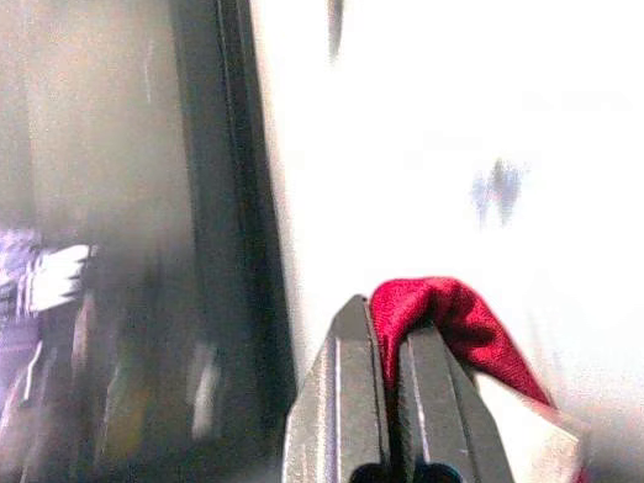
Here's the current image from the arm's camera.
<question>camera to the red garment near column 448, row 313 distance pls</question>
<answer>94 millimeters</answer>
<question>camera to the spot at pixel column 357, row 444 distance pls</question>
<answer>67 millimeters</answer>
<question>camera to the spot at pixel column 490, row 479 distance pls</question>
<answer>65 millimeters</answer>
